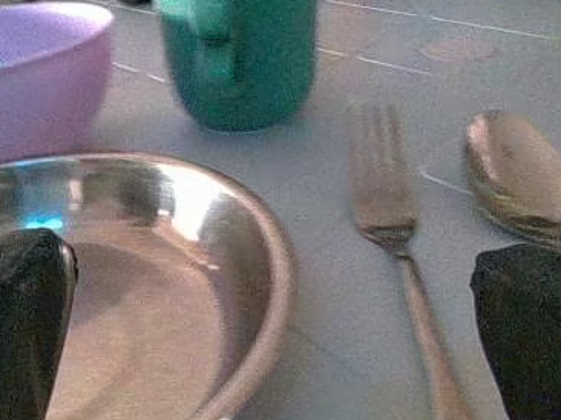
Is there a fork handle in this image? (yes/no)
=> yes
